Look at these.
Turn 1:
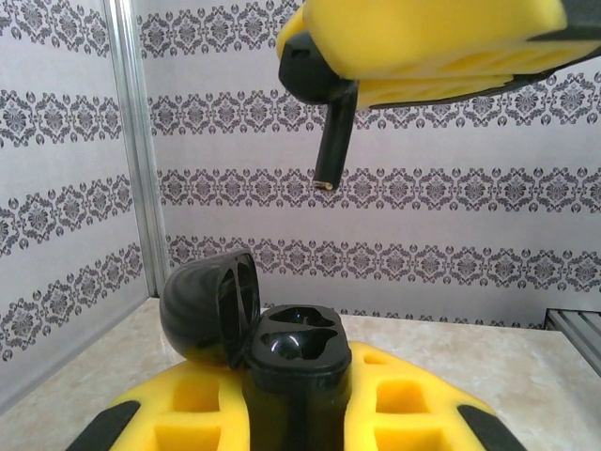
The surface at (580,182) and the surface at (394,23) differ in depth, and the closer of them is the surface at (394,23).
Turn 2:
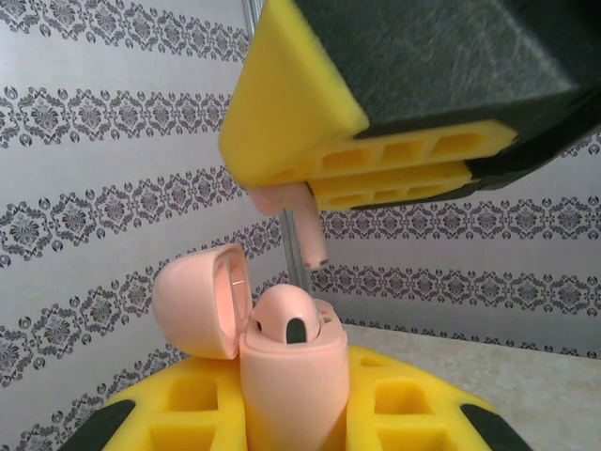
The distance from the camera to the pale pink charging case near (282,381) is 0.061 m.
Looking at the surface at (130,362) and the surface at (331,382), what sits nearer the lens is the surface at (331,382).
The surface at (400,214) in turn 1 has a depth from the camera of 0.629 m.
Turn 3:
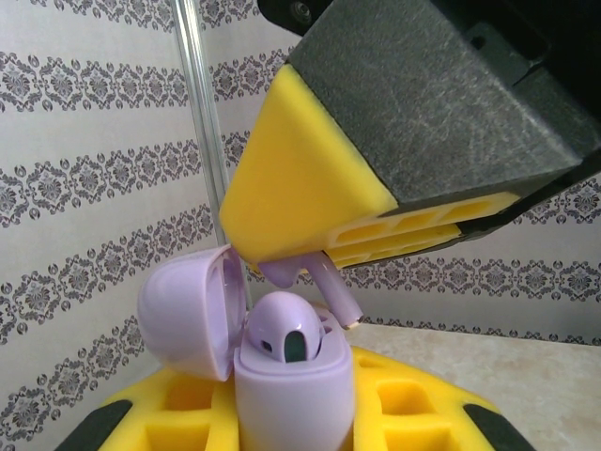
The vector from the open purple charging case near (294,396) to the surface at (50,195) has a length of 0.557 m.
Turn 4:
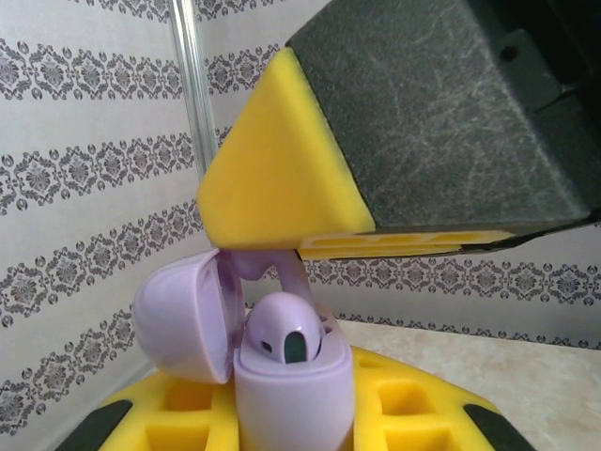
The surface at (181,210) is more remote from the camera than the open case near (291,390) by 0.684 m.
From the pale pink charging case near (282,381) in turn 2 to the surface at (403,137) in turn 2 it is 0.047 m.
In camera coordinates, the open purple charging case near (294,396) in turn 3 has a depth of 0.054 m.
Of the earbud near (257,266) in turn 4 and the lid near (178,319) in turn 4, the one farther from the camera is the earbud.
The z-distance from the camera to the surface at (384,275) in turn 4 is 0.714 m.
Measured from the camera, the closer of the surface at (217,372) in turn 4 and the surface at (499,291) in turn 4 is the surface at (217,372) in turn 4.
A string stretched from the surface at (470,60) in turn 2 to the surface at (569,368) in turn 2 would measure 0.657 m.
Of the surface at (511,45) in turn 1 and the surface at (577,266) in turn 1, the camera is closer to the surface at (511,45) in turn 1.
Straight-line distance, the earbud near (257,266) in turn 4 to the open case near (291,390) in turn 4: 0.034 m.
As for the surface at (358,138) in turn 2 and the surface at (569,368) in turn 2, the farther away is the surface at (569,368) in turn 2.
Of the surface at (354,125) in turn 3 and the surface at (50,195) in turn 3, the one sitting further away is the surface at (50,195) in turn 3.
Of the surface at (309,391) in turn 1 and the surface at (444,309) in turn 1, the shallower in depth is the surface at (309,391) in turn 1.
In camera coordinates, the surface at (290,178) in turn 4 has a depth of 0.063 m.
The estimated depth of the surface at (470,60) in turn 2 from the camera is 0.061 m.
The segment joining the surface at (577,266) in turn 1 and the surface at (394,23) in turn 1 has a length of 0.686 m.
